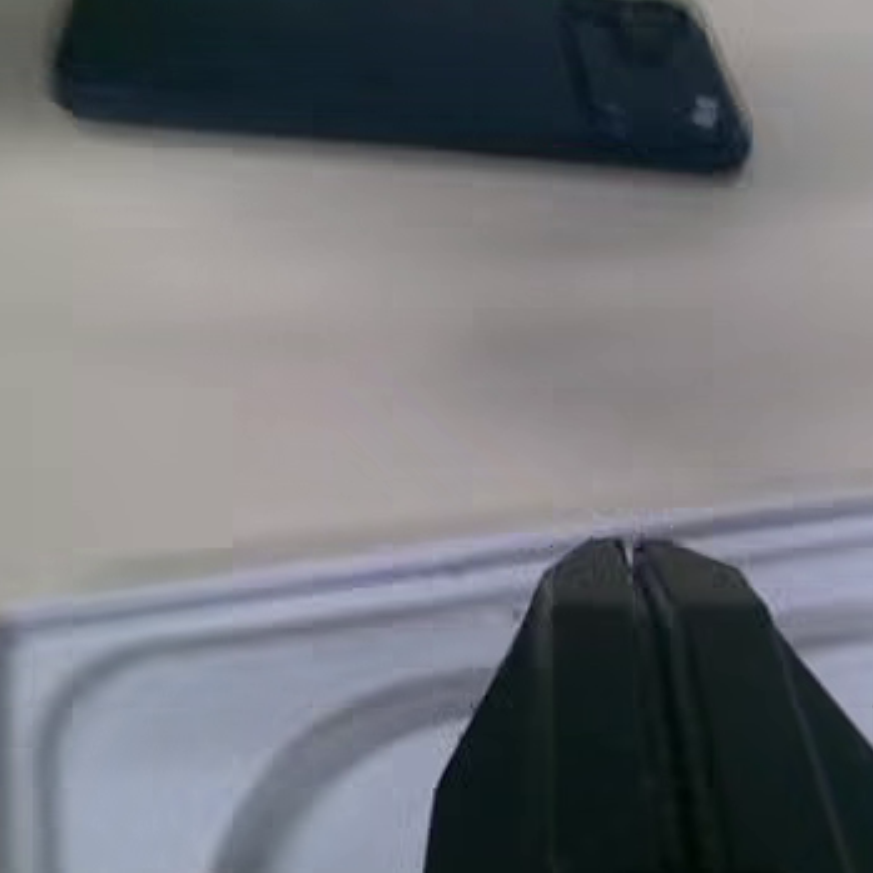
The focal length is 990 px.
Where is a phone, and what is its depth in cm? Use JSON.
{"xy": [589, 88], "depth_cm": 24.6}
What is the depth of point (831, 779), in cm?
6.4
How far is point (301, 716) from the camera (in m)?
0.128
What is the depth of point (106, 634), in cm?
13.6
